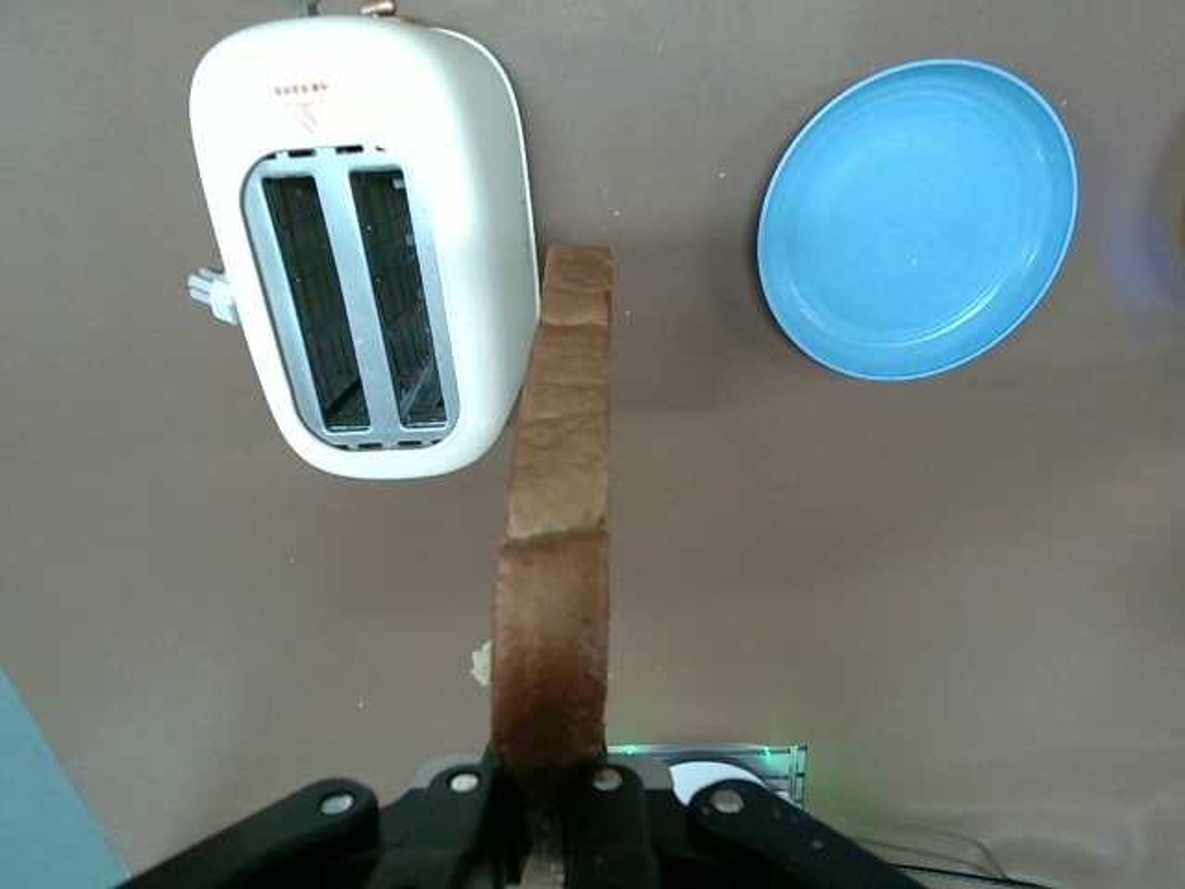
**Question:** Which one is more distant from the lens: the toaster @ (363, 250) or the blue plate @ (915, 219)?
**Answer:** The blue plate.

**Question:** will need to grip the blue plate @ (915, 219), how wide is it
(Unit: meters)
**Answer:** Approximately 0.200 m.

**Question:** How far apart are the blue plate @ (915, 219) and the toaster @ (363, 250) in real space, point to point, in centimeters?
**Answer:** Approximately 35.1 cm.

